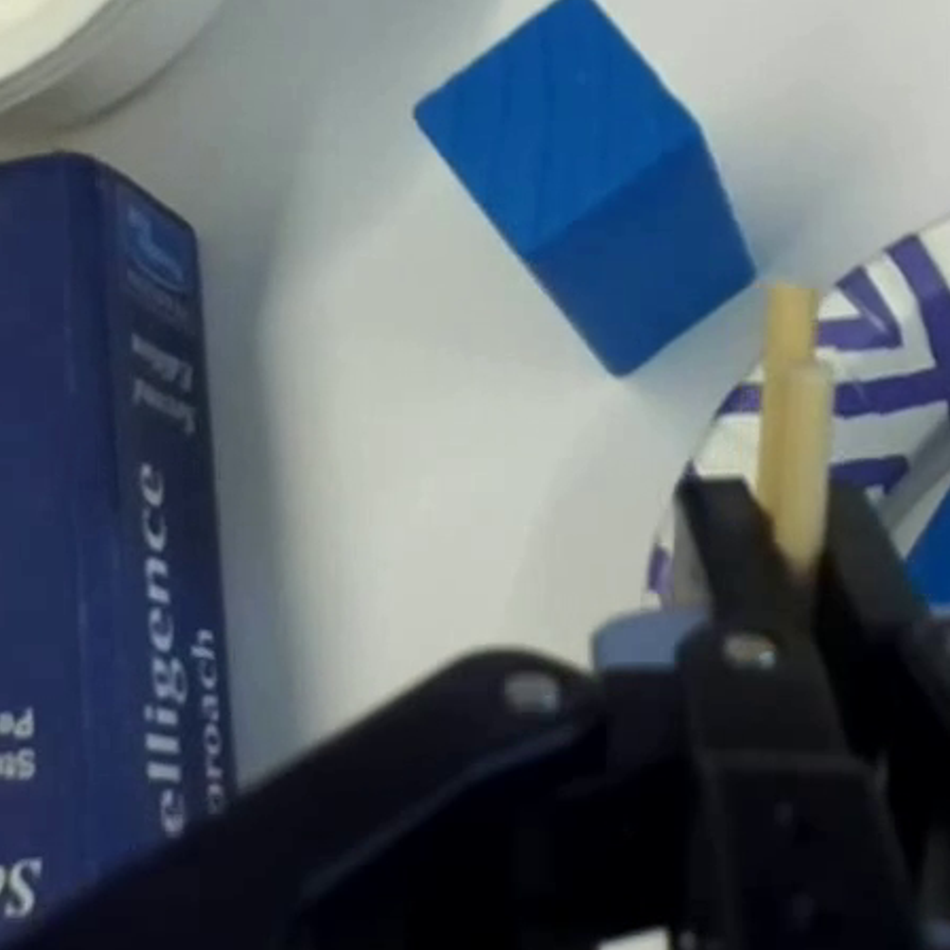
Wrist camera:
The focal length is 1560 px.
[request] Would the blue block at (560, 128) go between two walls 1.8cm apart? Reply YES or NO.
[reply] NO.
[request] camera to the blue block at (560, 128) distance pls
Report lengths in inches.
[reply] 8.2in.
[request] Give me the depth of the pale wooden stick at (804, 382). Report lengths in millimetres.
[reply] About 158mm from the camera.
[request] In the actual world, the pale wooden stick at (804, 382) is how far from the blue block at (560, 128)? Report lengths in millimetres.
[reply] roughly 65mm
